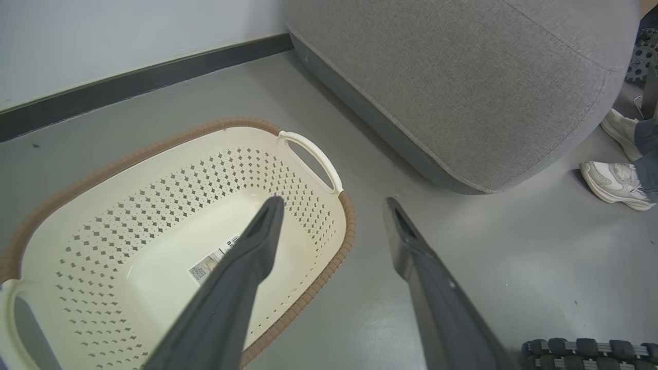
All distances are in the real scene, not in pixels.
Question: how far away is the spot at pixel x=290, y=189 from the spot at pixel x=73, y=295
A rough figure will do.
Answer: 27 cm

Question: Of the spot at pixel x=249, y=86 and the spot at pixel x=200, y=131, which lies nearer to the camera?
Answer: The spot at pixel x=200, y=131

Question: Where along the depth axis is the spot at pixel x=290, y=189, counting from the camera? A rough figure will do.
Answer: 39 cm

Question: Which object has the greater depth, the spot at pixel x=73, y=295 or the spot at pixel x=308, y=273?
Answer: The spot at pixel x=308, y=273

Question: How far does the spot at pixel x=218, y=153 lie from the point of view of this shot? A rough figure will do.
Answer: 34 cm

